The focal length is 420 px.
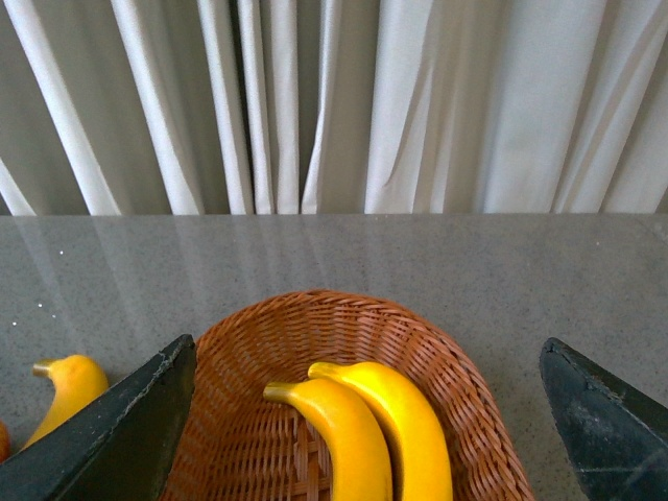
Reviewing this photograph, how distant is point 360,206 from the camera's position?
647 millimetres

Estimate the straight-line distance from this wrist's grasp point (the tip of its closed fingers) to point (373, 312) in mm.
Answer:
262

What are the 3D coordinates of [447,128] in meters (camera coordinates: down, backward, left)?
(-0.169, -0.555, -0.151)

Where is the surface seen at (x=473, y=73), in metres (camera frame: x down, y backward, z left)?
(-0.231, -0.525, -0.177)

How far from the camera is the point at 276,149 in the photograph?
0.592 metres

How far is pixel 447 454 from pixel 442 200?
0.422 m

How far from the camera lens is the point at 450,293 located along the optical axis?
47.8 centimetres

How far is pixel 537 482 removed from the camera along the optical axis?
297mm

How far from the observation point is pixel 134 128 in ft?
2.017

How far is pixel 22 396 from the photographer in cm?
36.8

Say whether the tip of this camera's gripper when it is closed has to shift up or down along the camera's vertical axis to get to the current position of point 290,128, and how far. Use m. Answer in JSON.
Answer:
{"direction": "up", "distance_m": 0.194}

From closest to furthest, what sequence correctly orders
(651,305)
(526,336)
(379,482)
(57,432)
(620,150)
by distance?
1. (57,432)
2. (379,482)
3. (526,336)
4. (651,305)
5. (620,150)

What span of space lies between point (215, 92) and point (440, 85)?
29.0 centimetres

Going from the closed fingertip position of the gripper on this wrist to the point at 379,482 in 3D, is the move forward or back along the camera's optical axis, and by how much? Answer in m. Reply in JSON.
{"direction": "forward", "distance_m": 0.146}

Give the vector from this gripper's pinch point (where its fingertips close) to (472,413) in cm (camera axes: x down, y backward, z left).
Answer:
(8.6, -18.1, -8.6)

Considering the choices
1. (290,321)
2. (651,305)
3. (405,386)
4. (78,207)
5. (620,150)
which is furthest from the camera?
(78,207)

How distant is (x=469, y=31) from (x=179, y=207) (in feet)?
1.549

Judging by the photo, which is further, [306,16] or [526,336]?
[306,16]

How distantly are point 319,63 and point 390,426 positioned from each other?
0.425 metres

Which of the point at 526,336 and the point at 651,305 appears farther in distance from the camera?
the point at 651,305

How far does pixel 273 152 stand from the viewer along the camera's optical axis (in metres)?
0.595

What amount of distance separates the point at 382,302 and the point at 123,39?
465mm

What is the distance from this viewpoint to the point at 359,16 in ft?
1.623

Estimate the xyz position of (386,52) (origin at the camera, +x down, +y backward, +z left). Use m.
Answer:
(-0.241, -0.491, -0.062)

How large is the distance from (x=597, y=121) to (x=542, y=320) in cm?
28.4

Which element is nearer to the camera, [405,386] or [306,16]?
[405,386]

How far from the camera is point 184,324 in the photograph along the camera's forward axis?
1.455 ft
